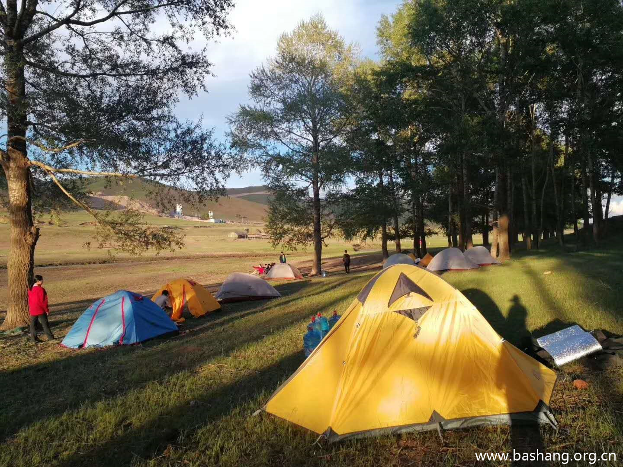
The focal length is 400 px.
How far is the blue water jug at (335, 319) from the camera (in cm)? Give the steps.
Edge pixels: (339, 314), (330, 327)
True span: about 31.7 cm
Span in the image = sqrt((339 - 330)^2 + (327 - 314)^2) = 16 px
Depth = focal length * true span / span in the image = 400 * 31.7 / 16 = 792.5 cm
